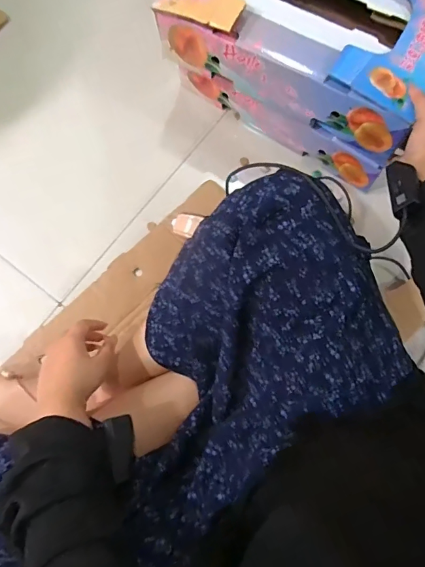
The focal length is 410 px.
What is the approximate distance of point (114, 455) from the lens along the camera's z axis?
17.71 inches

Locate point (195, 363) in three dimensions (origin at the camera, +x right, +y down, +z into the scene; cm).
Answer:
(-2.1, 10.5, 54.7)

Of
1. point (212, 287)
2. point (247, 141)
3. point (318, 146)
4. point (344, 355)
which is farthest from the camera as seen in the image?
point (247, 141)

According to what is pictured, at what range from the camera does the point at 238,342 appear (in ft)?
1.70

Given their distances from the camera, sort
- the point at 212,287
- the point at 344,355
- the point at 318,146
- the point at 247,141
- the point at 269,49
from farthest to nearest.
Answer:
the point at 247,141, the point at 318,146, the point at 269,49, the point at 212,287, the point at 344,355

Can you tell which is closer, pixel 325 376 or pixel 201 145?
pixel 325 376

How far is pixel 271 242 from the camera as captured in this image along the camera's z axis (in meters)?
0.46

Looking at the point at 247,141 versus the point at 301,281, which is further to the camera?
the point at 247,141

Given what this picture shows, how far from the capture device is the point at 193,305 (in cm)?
52.5

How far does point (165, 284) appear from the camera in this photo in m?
0.58

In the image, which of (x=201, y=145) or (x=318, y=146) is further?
(x=201, y=145)

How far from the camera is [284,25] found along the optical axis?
1.838 feet

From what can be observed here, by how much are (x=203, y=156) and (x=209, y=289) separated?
35.8 cm

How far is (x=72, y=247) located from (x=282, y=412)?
484 mm

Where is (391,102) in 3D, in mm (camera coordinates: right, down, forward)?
(237, -238, 523)

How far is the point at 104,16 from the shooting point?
826 millimetres

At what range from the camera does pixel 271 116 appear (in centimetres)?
68.8

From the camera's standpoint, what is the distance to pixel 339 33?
0.56m

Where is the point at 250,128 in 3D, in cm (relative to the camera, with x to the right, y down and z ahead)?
(7.0, -28.3, 74.1)

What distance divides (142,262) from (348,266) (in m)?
0.36

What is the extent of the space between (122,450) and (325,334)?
25.6 cm

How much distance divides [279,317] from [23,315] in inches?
17.37

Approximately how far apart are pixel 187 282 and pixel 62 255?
327 millimetres
